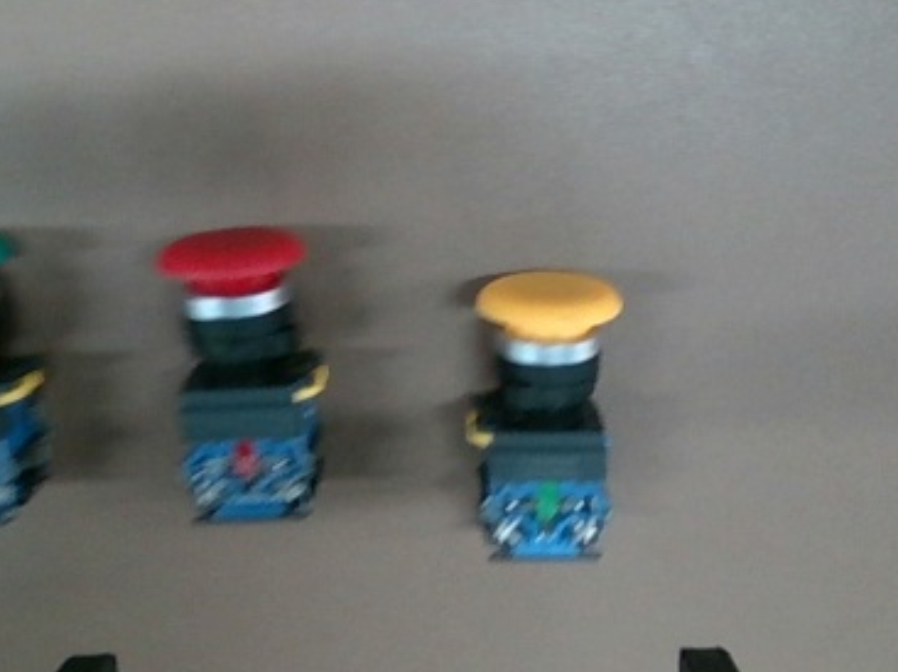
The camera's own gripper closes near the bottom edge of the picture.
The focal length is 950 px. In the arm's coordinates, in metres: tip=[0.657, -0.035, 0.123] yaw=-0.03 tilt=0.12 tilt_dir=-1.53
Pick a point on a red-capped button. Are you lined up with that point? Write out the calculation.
Red-capped button: at (224, 263)
Where the gripper would land: (418, 419)
Offset right in the picture ~ -0.048 m
Offset up in the picture ~ 0.055 m
Picture right, in the arm's axes = (cos(yaw), sin(yaw)) = (cos(-0.03), sin(-0.03)) = (1.000, -0.030)
Picture up, in the arm's axes = (-sin(yaw), cos(yaw)) = (0.030, 1.000)
Move = offset right * picture right + offset up * picture up = -0.048 * (1.000, -0.030) + 0.055 * (0.030, 1.000) = (-0.046, 0.056) m
New position = tip + move = (0.657, -0.035) + (-0.046, 0.056) = (0.611, 0.021) m
Length of the move = sqrt((-0.046)**2 + 0.056**2) = 0.072 m
Lined up (within 0.02 m)? 0.072 >= 0.02, so no
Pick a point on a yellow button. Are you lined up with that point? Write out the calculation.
Yellow button: at (541, 305)
Where the gripper would land: (418, 419)
Offset right in the picture ~ 0.035 m
Offset up in the picture ~ 0.041 m
Picture right, in the arm's axes = (cos(yaw), sin(yaw)) = (cos(-0.03), sin(-0.03)) = (1.000, -0.030)
Picture up, in the arm's axes = (-sin(yaw), cos(yaw)) = (0.030, 1.000)
Move = offset right * picture right + offset up * picture up = 0.035 * (1.000, -0.030) + 0.041 * (0.030, 1.000) = (0.036, 0.040) m
New position = tip + move = (0.657, -0.035) + (0.036, 0.040) = (0.693, 0.005) m
Length of the move = sqrt(0.036**2 + 0.040**2) = 0.054 m
Lined up (within 0.02 m)? 0.054 >= 0.02, so no
